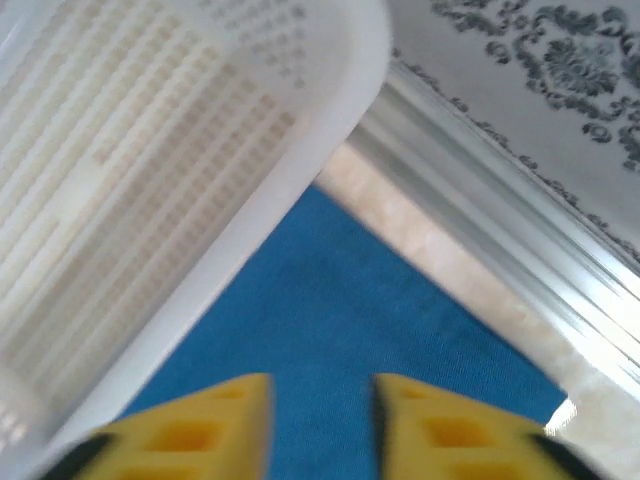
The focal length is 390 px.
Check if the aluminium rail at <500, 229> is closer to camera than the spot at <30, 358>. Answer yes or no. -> yes
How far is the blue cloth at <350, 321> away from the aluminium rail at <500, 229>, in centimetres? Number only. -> 10.5
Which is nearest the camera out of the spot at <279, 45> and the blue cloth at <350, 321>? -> spot at <279, 45>
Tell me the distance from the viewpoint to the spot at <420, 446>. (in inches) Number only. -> 2.4
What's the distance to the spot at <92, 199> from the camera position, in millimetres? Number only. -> 263
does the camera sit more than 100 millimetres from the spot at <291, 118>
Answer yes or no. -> yes
